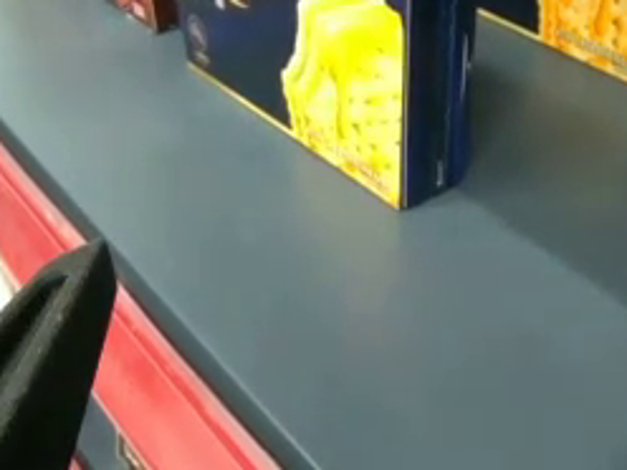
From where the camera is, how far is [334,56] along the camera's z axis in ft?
0.951

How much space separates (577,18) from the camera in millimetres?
370

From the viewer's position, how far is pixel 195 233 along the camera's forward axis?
303mm

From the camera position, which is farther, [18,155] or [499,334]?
[18,155]

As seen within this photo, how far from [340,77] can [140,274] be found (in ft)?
0.316

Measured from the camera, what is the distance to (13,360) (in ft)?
0.326

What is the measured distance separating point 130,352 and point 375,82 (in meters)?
0.120

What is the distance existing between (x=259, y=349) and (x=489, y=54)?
0.191 meters

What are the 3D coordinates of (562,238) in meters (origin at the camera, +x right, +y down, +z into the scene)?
(0.087, 0.001, 0.285)

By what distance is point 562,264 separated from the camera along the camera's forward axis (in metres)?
0.276

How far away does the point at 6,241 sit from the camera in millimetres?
359

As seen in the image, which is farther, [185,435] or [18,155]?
[18,155]

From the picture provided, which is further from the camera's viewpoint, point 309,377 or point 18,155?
point 18,155

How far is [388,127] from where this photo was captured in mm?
283

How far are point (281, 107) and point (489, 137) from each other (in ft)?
0.273

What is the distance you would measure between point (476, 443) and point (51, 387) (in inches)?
5.99

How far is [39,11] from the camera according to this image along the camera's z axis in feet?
1.459

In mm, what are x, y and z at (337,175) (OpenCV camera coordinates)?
(10, -23, 322)

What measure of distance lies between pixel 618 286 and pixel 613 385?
1.67 inches

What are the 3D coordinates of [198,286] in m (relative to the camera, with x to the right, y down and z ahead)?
(-0.038, 0.017, 0.282)

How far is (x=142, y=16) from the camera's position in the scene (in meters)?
0.418
